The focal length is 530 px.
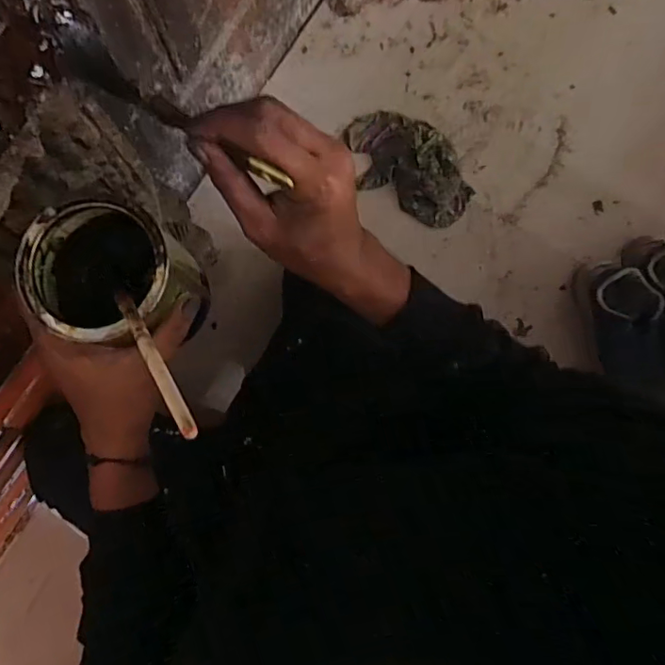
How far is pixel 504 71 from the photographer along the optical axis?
39.31 inches

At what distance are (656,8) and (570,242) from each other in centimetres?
55.4

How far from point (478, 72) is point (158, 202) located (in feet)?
2.286

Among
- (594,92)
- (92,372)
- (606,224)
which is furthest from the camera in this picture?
(594,92)

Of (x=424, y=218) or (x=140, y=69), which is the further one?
(x=424, y=218)

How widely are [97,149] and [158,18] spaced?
0.856ft

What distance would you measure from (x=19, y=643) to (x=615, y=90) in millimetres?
1735

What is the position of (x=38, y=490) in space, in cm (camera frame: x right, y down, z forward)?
(-39.2, 21.0, 70.0)

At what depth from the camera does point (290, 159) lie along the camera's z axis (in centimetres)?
30.2

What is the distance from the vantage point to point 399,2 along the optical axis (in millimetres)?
1002

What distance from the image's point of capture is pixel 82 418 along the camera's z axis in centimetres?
39.0

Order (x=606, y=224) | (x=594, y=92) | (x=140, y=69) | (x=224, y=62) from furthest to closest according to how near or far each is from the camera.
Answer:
(x=594, y=92)
(x=606, y=224)
(x=224, y=62)
(x=140, y=69)

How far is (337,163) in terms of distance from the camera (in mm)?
324

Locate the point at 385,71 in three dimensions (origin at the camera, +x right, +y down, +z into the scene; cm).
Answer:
(10.0, -49.2, 99.0)

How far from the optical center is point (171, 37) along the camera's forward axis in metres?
0.680

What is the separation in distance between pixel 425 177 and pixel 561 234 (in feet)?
0.873

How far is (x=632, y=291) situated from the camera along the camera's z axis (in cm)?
86.7

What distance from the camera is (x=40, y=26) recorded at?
30.5 cm

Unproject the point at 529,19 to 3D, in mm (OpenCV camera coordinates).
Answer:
(372, -591, 992)

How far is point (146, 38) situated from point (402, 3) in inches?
22.91

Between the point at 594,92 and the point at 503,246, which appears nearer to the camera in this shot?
the point at 503,246

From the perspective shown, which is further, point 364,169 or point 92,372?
point 364,169

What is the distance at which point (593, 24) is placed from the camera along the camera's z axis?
40.86 inches
